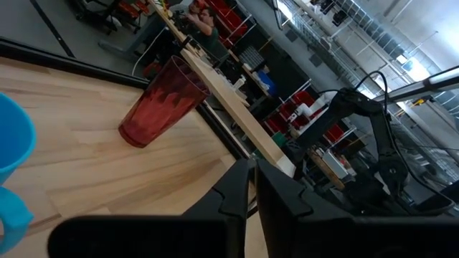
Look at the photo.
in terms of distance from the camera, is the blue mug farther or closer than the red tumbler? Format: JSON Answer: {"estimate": "closer"}
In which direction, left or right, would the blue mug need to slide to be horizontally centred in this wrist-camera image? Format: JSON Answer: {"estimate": "right"}
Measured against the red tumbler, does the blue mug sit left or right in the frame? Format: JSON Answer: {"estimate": "left"}
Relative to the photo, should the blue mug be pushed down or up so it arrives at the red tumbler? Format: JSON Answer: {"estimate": "up"}
